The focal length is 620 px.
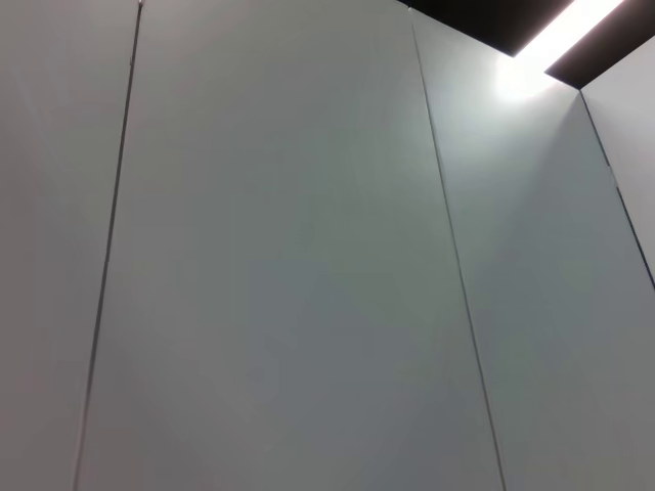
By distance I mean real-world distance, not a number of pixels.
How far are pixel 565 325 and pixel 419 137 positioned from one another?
0.31 m

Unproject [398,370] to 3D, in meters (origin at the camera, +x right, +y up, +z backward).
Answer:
(0.079, -0.124, -0.632)

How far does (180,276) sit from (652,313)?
2.339 feet

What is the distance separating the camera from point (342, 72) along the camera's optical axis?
0.79 meters

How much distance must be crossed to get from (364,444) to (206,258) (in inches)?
8.87

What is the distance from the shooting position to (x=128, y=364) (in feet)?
1.64

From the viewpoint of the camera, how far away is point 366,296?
652mm

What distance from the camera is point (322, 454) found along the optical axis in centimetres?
55.1

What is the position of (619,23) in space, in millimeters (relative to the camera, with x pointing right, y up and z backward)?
(989, 747, -2082)

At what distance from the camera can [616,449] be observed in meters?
0.75

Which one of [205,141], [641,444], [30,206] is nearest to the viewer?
[30,206]

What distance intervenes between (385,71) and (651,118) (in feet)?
1.61

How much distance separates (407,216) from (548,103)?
45.2 cm

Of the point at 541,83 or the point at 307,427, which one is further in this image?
the point at 541,83

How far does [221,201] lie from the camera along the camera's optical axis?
1.992ft

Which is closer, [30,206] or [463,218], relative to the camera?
[30,206]

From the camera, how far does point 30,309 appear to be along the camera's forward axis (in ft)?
1.57

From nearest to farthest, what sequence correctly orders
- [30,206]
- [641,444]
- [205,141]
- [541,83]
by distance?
[30,206] < [205,141] < [641,444] < [541,83]

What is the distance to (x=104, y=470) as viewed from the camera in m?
0.46

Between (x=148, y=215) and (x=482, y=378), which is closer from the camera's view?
(x=148, y=215)

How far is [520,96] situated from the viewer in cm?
99.3

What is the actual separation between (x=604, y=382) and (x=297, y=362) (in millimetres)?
443

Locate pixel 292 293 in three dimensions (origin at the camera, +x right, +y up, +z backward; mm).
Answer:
(-28, -44, -604)
